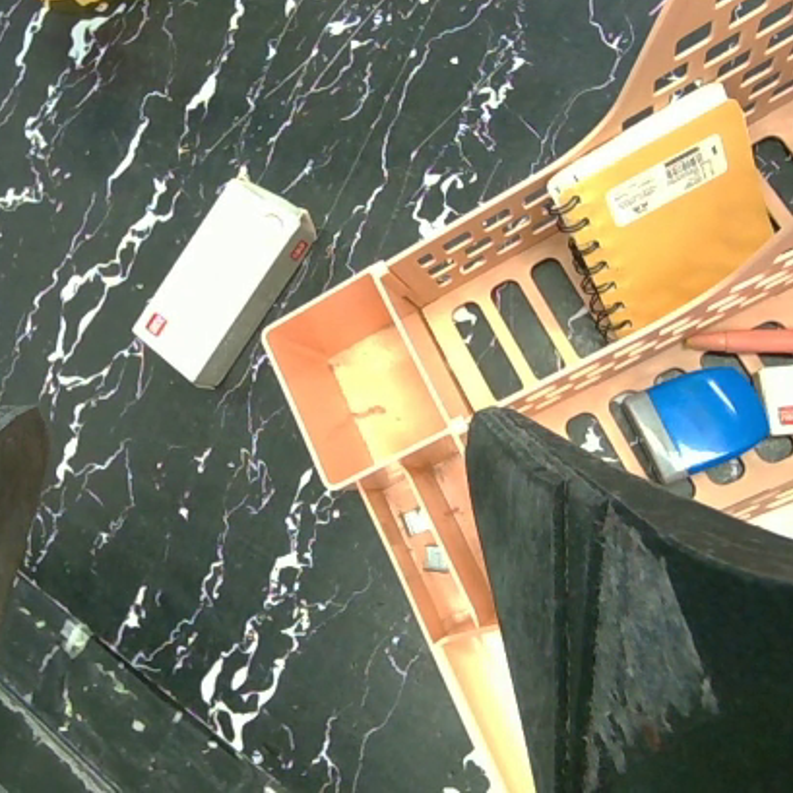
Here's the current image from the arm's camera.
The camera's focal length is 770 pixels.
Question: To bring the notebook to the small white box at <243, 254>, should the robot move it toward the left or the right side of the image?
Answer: Left.

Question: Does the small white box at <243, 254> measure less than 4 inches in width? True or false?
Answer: True.

